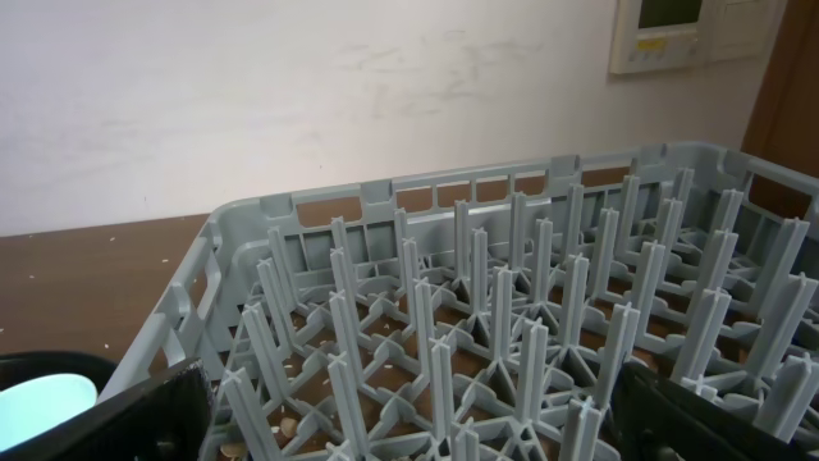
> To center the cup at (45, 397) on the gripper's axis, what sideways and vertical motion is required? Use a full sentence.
The alignment correction needed for the cup at (45, 397) in the gripper's frame is 7.9 in left and 4.3 in down.
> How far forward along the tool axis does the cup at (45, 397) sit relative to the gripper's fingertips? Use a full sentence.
The forward distance from the fingertips along the approach axis to the cup at (45, 397) is 3.8 in.
